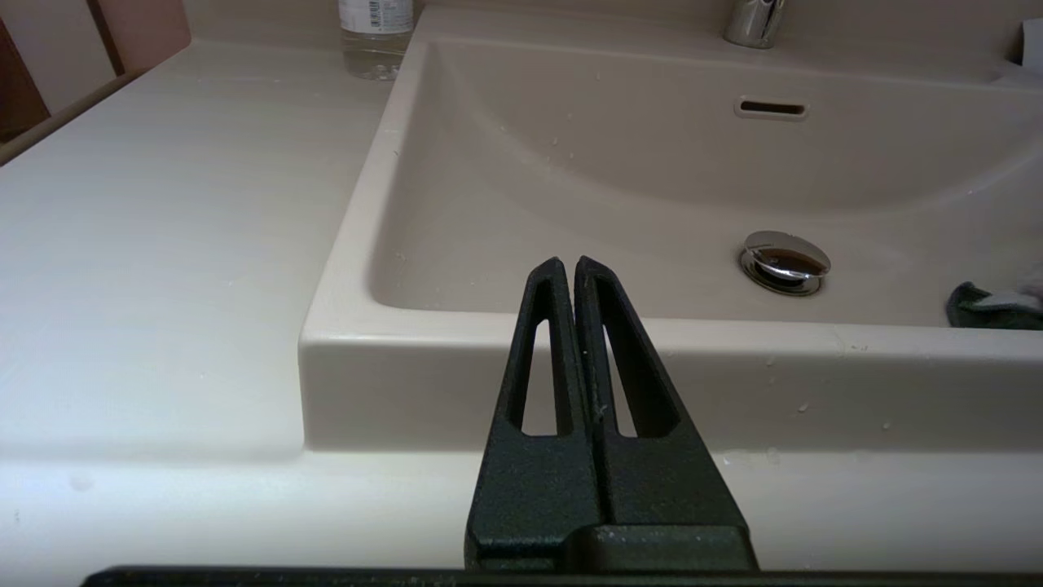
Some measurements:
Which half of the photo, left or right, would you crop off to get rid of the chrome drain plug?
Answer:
right
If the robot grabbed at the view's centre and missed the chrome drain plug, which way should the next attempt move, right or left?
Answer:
right
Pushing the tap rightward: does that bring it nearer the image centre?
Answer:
no
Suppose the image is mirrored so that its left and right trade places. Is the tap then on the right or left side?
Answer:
left
